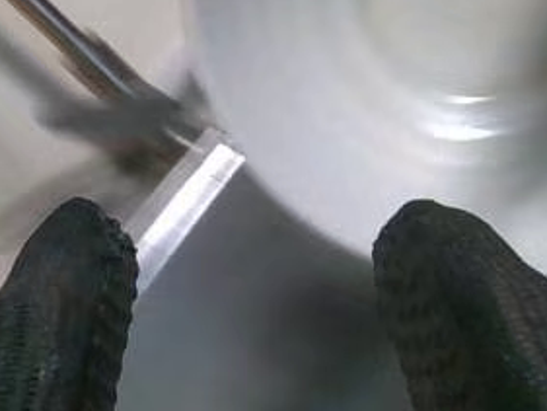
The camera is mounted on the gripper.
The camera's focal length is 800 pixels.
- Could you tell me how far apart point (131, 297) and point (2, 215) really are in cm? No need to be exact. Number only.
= 42
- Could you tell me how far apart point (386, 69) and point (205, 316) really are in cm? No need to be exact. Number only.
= 22
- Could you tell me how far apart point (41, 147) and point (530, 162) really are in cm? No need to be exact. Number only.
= 34
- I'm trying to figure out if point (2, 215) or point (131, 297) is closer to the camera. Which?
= point (131, 297)
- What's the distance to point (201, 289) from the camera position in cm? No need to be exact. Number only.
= 43
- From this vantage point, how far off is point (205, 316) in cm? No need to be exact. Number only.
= 43
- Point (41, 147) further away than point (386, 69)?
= Yes.
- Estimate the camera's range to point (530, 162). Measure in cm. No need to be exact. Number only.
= 24
